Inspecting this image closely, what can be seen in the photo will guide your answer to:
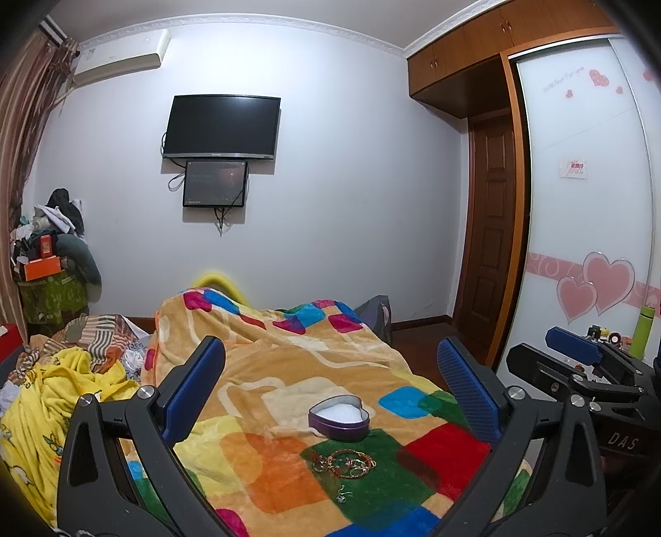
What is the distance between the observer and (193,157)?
1270mm

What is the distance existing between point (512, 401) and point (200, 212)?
164.6 centimetres

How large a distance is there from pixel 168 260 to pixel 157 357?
1.018 m

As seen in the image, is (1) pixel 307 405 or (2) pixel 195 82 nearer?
(1) pixel 307 405

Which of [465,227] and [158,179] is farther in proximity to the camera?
[465,227]

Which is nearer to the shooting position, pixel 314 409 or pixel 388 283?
pixel 314 409

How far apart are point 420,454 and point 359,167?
172.1cm

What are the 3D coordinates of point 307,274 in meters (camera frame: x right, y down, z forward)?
(-0.159, 0.055, 1.726)

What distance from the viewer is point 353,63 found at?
4.955 feet

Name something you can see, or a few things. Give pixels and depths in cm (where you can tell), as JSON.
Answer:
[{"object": "purple heart-shaped box", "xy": [339, 417], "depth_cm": 36.4}, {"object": "cluttered stand", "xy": [49, 269]}, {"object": "wooden door", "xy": [492, 248], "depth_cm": 177.9}, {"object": "colourful blanket", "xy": [289, 372], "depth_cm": 50.3}]

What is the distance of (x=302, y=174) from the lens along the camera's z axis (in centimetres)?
157.8

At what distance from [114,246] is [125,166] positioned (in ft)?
1.730

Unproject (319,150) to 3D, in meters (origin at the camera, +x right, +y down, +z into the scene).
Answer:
(-0.082, -0.776, 1.581)

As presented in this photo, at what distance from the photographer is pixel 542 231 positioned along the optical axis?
0.891 m

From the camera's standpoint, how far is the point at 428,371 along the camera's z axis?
1.511 metres

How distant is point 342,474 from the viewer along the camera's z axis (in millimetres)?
259

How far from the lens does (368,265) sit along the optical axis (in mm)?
1874

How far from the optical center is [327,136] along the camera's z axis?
1579 millimetres
